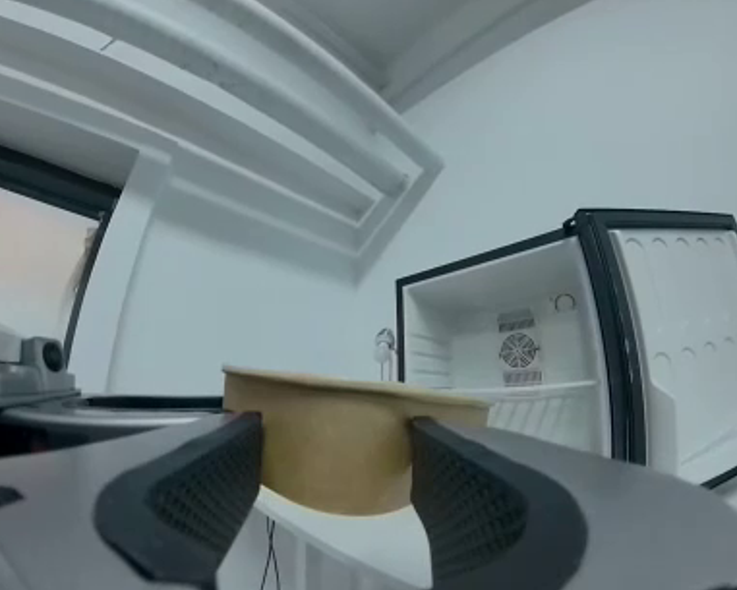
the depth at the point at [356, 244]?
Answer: Looking through the camera, the point at [356, 244] is about 56.8 inches away.
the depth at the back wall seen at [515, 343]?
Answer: Looking through the camera, the back wall seen at [515, 343] is about 26.6 inches away.
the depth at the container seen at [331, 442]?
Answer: Looking through the camera, the container seen at [331, 442] is about 3.6 inches away.
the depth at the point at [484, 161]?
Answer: Looking through the camera, the point at [484, 161] is about 40.3 inches away.
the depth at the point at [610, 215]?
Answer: Looking through the camera, the point at [610, 215] is about 15.6 inches away.
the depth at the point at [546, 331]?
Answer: Looking through the camera, the point at [546, 331] is about 24.9 inches away.
